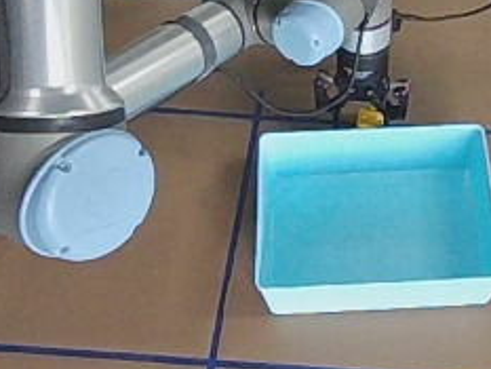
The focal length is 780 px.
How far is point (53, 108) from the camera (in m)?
0.632
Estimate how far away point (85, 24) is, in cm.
64.7
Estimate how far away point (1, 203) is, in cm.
65.3
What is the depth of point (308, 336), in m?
1.047
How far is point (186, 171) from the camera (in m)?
1.194
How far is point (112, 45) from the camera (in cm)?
134.4
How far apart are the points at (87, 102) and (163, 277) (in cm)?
49.7
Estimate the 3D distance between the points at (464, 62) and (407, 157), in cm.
24.4
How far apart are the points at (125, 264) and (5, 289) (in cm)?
16.6
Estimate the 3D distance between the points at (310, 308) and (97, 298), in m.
0.296
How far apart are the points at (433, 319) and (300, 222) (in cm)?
23.8
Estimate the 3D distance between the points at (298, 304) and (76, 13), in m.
0.535
